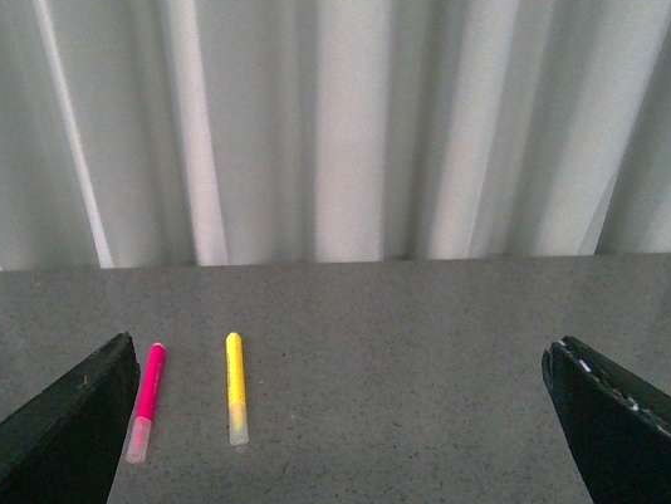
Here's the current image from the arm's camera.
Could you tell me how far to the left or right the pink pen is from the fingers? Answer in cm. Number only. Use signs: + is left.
13.7

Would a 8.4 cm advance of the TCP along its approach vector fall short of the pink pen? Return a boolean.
true

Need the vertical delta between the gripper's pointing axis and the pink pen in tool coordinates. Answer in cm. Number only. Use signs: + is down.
28.4

